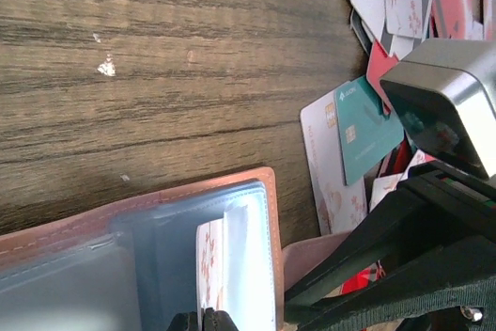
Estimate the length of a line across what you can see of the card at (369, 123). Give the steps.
Real size ~ 5.4 cm
Endpoints: (363, 76), (375, 165)
Size in pixels = sqrt((375 - 363)**2 + (165 - 76)**2) = 90 px
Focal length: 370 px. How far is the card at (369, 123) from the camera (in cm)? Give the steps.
Distance = focal length * real size / size in pixels = 370 * 5.4 / 90 = 22.2 cm
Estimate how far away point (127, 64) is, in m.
0.10
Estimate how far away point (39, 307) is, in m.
0.09
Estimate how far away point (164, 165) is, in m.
0.12
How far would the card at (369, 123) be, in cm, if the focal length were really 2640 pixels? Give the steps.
Distance = focal length * real size / size in pixels = 2640 * 5.4 / 90 = 158.4 cm
